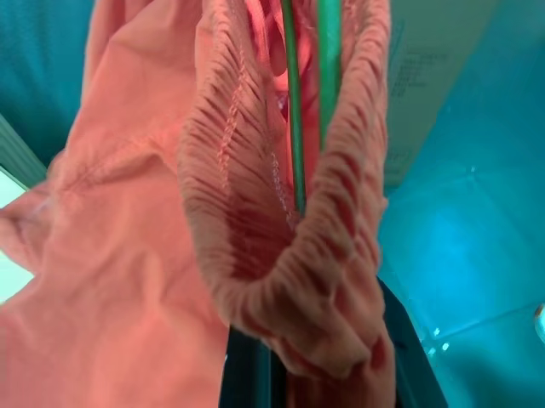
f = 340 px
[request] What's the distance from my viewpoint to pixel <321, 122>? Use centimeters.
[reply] 6.7 cm
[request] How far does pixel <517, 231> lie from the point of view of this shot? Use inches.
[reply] 33.7 in
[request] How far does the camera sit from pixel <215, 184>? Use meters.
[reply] 0.070 m
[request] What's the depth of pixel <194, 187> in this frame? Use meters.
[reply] 0.067 m
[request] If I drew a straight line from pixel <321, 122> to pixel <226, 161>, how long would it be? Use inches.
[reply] 0.9 in
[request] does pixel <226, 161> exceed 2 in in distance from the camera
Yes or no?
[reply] Yes
